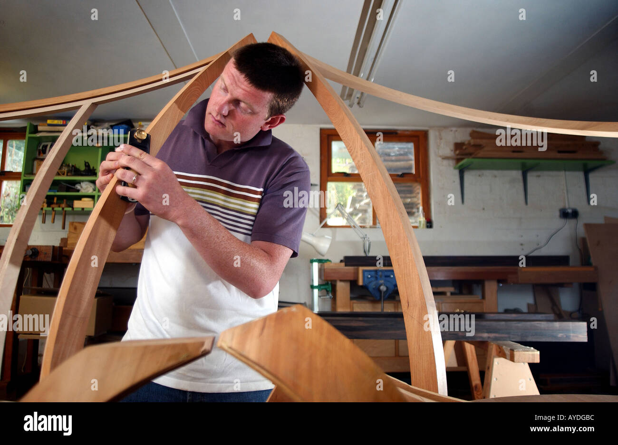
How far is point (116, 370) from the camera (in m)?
0.352
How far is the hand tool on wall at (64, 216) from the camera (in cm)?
401.6
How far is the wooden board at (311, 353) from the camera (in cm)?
37.0
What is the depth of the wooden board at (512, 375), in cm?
188.3
